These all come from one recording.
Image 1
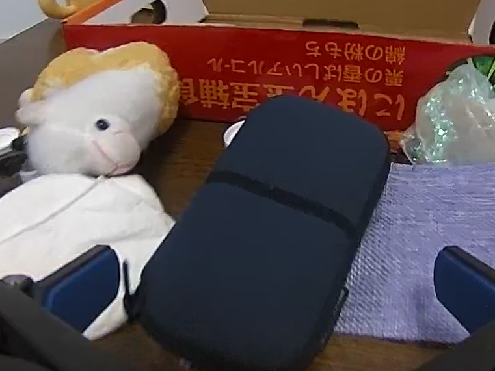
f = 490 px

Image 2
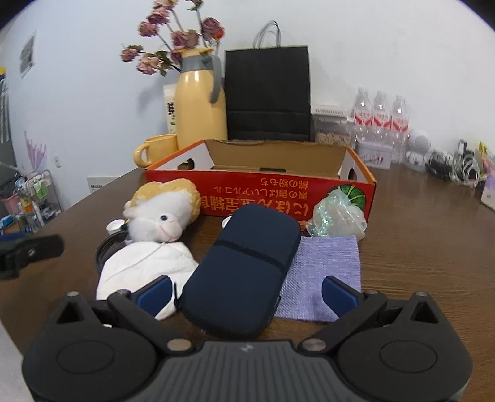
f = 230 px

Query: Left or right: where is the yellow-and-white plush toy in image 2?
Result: Left.
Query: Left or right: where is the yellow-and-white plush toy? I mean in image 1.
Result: Left.
